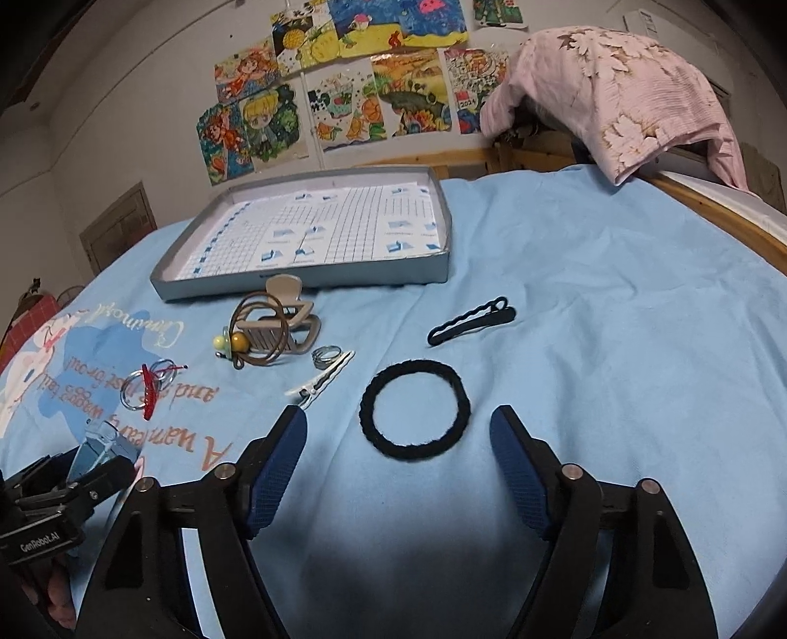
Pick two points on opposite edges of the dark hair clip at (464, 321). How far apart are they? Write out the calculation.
Real size ≈ 5.5 cm
Edge pixels: (428, 333), (512, 306)
Size in the image = √((512 - 428)² + (333 - 306)²) = 88 px
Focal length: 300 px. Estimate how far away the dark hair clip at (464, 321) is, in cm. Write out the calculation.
Distance from the camera = focal length × real size / size in the image = 300 × 5.5 / 88 = 18.8 cm
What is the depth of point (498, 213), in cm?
32.6
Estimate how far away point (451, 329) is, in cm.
17.9
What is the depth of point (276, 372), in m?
0.20
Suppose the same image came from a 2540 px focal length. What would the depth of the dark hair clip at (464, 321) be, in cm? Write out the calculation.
Distance from the camera = focal length × real size / size in the image = 2540 × 5.5 / 88 = 158.8 cm
